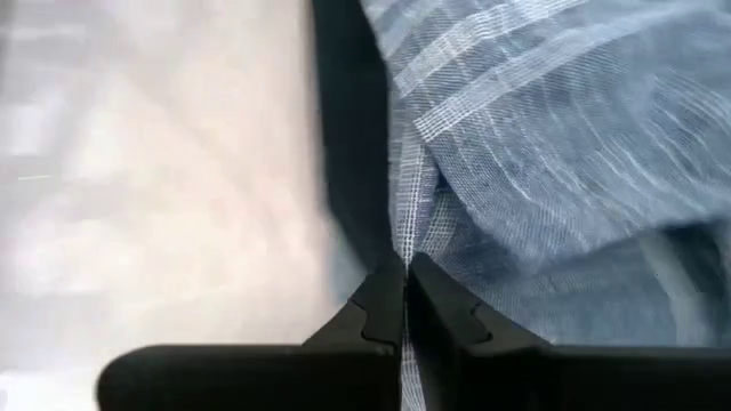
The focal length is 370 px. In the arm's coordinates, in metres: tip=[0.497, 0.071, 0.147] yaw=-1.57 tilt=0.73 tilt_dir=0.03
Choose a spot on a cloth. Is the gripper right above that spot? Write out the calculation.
Cloth: pixel (560, 153)
Where the gripper would land: (388, 313)
Error right in the picture ≈ 0.052 m
Error up in the picture ≈ 0.037 m
Picture right, in the arm's axes = (cos(yaw), sin(yaw)) = (cos(-1.57), sin(-1.57)) = (0.001, -1.000)
Picture up, in the arm's axes = (-sin(yaw), cos(yaw)) = (1.000, 0.001)
Move = error right × picture right + error up × picture up = 0.052 × (0.001, -1.000) + 0.037 × (1.000, 0.001) = (0.037, -0.052) m
Goal = tip + move = (0.497, 0.071) + (0.037, -0.052) = (0.534, 0.019) m
Length of the move = √(0.037² + (-0.052)²) = 0.064 m
Lined up (within 0.02 m)? 0.064 ≥ 0.02, so no
